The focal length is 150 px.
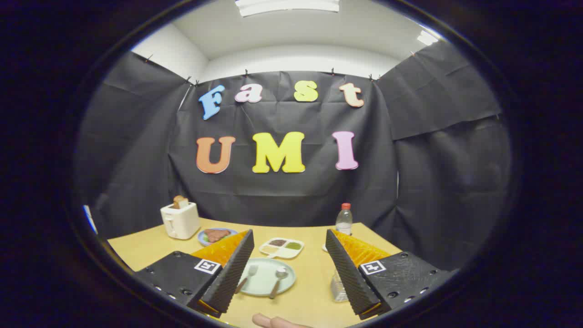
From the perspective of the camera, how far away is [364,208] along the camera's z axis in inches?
37.00

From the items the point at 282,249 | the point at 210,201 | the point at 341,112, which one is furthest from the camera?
the point at 341,112

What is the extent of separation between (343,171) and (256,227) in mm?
703

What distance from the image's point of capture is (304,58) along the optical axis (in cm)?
105.3

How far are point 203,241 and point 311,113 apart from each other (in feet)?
3.698

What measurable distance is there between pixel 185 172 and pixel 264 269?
942mm

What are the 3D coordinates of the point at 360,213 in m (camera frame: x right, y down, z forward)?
(0.470, 0.384, 0.940)

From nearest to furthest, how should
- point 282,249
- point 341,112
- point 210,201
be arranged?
point 282,249
point 210,201
point 341,112

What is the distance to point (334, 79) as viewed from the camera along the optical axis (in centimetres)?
104.6

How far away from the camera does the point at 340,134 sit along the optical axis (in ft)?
3.305

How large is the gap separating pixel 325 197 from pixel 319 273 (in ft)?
2.158

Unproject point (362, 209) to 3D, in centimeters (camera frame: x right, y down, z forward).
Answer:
(48.5, 34.5, 94.2)

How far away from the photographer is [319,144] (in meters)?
1.014

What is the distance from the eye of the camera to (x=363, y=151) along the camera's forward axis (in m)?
0.989

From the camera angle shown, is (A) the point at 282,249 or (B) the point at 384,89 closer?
(A) the point at 282,249

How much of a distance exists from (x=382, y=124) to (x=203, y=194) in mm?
1471

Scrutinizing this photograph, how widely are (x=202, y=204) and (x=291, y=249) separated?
2.471ft

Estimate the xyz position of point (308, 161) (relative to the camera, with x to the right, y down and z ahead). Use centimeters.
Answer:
(9.0, -4.8, 100.1)

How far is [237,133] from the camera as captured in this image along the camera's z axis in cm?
98.6

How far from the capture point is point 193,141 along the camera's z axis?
3.030 feet

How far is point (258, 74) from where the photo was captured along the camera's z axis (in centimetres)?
101.7

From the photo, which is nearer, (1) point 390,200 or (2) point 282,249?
(2) point 282,249
